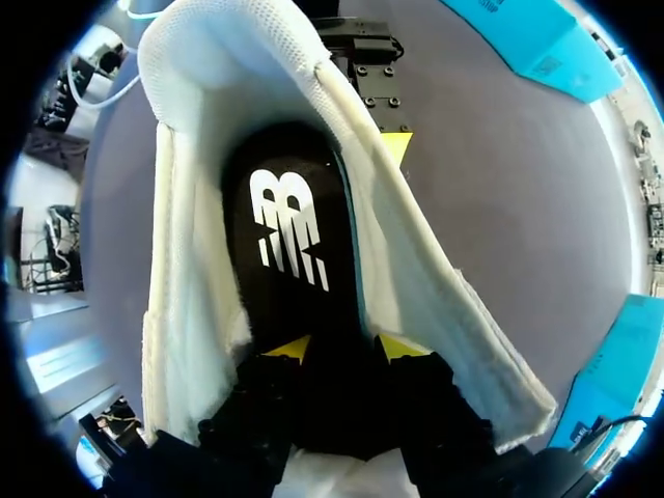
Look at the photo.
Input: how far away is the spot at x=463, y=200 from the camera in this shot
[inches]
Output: 5.2 inches
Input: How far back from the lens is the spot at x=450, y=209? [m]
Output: 0.132 metres
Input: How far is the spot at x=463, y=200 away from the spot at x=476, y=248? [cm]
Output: 3.4 centimetres
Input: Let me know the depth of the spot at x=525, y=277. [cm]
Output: 13.3 centimetres
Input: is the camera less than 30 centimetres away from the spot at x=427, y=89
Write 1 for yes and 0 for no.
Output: 1
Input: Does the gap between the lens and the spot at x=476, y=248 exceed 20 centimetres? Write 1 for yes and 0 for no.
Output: 0
